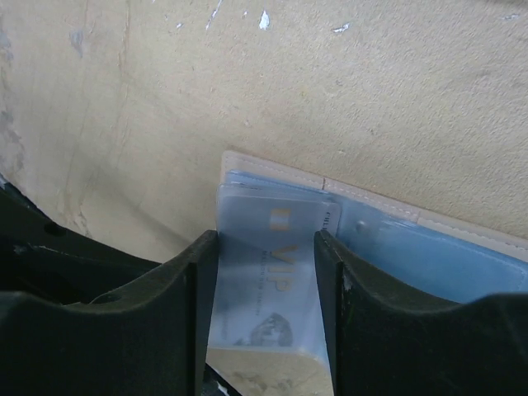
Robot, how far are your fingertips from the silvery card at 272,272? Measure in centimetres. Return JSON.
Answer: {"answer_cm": 2.0}
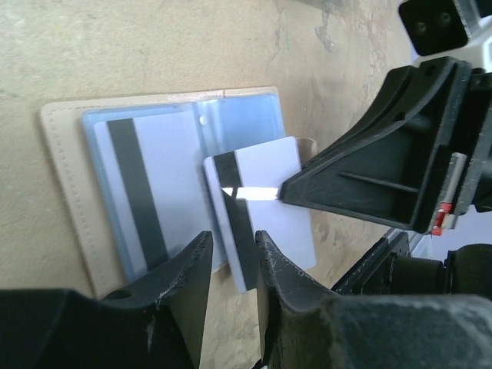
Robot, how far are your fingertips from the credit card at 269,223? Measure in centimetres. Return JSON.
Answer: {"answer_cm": 3.7}
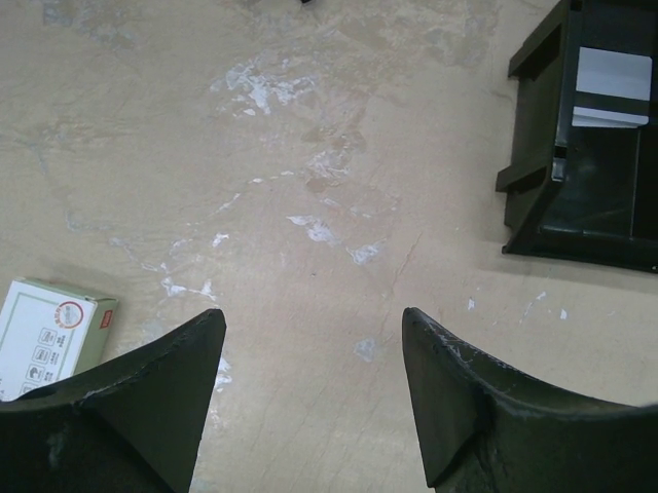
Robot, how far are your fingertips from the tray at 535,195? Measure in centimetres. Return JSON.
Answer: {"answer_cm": 17.8}
